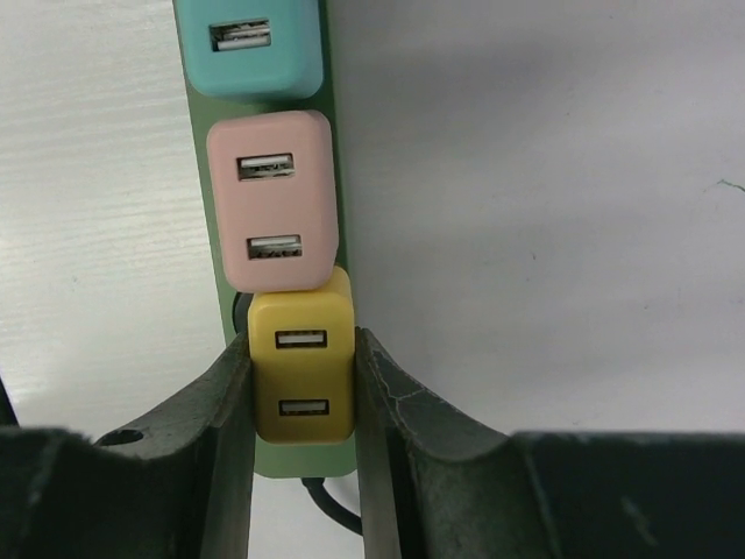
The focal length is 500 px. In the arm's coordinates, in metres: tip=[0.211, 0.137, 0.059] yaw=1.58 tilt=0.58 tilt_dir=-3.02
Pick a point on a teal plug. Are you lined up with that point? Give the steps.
Teal plug: pixel (252, 40)
Going straight down, the gripper lands at: (304, 337)
Gap right in the picture ≈ -0.008 m
Gap up in the picture ≈ 0.077 m
Picture right, in the arm's axes = (cos(yaw), sin(yaw)) = (cos(1.58), sin(1.58)) = (-0.009, 1.000)
Picture up, in the arm's axes = (-sin(yaw), cos(yaw)) = (-1.000, -0.009)
Move = gap right · picture right + gap up · picture up = -0.008 · (-0.009, 1.000) + 0.077 · (-1.000, -0.009) = (-0.077, -0.009) m
Target = tip + move = (0.211, 0.137) + (-0.077, -0.009) = (0.134, 0.128) m
Distance to move = √((-0.077)² + (-0.009)²) = 0.078 m
Lined up (within 0.02 m)? 0.078 ≥ 0.02, so no
